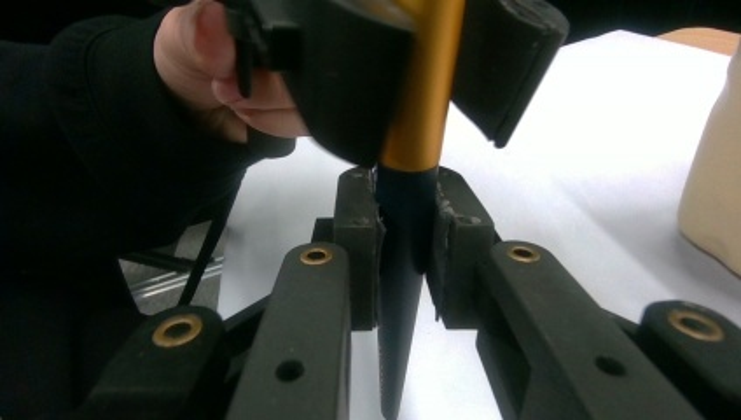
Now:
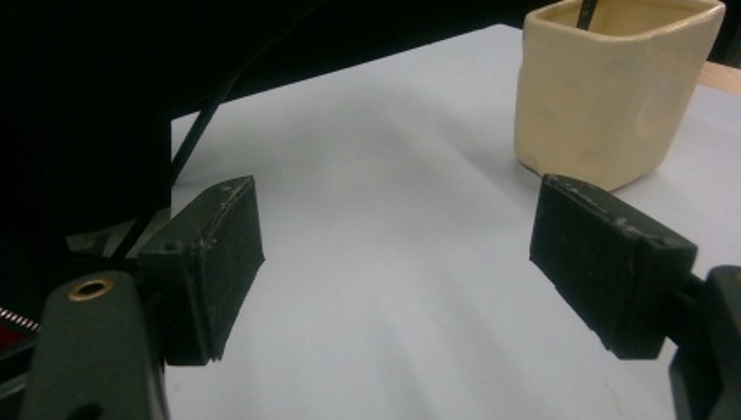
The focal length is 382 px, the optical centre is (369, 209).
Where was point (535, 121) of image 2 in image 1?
[737, 193]
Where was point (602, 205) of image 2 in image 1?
on the gripper
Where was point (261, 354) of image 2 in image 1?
out of view
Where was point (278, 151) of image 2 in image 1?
hidden
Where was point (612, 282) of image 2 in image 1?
on the gripper
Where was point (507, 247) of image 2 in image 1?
hidden
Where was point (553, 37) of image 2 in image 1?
out of view
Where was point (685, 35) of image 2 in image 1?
out of view
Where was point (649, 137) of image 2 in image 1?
out of view
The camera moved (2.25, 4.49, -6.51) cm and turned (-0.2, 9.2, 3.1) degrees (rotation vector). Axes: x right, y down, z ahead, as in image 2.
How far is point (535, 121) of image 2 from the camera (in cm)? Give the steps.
Same point in image 1: (737, 193)
Lens distortion: small
Corrected for the turn = (737, 193) rotated by (0.2, -9.2, -3.1) degrees = (633, 178)
Parallax in x = 633 - 535 = 98 px
Pixels from centre = 633 - 369 = 264 px
Depth = (focal length × move right - pixels from centre × move ahead) / parallax = (382 × 2.25 - 264 × (-6.51)) / 98 = (859.5 - (-1718.64)) / 98 = 2578.14 / 98 = 26.3 cm
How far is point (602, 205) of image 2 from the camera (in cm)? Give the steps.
Same point in image 1: it moves with the camera, so can't triangulate
Depth by eye ≈ 8.6 cm
